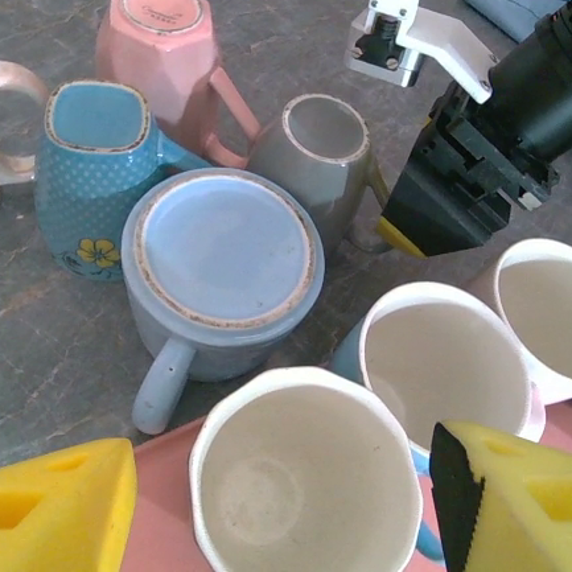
### In the camera view, which side of the pink mug, right or left, faces away from the gripper?
Left.

### If the pink mug is the target, is a leftward correction in the camera view the wrong move?
No.

